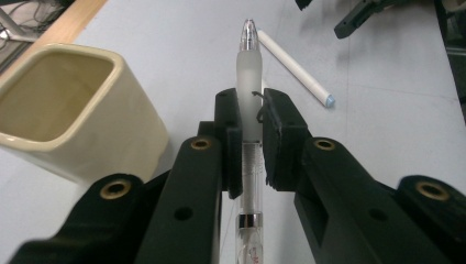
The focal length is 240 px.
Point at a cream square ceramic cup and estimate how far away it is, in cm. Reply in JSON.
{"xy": [81, 123], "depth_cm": 13.7}
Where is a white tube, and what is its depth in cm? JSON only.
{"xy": [301, 74], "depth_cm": 26.5}
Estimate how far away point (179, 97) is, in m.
0.279
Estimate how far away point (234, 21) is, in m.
0.344
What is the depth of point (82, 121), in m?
0.137
